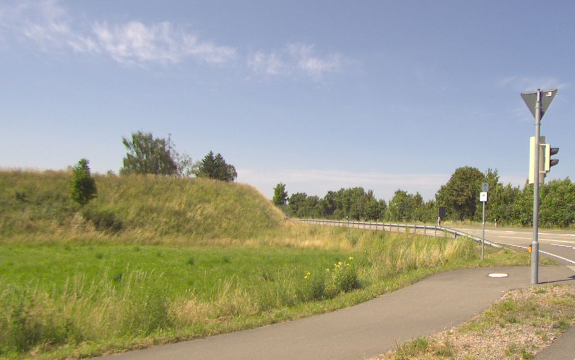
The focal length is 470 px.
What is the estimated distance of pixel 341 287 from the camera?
10792 millimetres

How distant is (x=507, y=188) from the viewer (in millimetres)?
62486

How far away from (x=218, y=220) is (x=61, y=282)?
33047 millimetres

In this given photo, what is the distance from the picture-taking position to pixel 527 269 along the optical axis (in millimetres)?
12841

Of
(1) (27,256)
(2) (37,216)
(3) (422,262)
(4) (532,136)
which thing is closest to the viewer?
(4) (532,136)

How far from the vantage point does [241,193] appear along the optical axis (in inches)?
2400

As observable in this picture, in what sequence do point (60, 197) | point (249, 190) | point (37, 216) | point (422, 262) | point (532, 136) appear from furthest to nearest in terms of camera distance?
point (249, 190), point (60, 197), point (37, 216), point (422, 262), point (532, 136)

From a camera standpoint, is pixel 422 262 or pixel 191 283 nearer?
pixel 422 262

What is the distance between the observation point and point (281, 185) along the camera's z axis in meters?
69.8

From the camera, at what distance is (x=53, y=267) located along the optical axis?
23.1 metres

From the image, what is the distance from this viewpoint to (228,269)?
2352cm

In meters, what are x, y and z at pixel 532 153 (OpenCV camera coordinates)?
(5.96, -0.64, 10.96)

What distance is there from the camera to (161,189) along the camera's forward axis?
52.6 meters

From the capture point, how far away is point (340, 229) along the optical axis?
52.4 metres

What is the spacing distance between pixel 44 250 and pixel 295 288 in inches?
1217

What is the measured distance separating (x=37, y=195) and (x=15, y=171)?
4297 millimetres

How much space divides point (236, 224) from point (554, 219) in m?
36.3

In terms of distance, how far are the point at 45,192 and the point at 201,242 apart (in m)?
14.3

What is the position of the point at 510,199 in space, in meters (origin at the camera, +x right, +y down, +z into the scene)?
(31.04, 2.60, 62.87)

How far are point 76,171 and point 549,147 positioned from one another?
40.6 meters

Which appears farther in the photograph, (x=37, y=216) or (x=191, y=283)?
(x=37, y=216)

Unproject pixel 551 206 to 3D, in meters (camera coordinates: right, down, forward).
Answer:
(30.93, 2.87, 52.33)

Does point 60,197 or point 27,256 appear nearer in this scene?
point 27,256
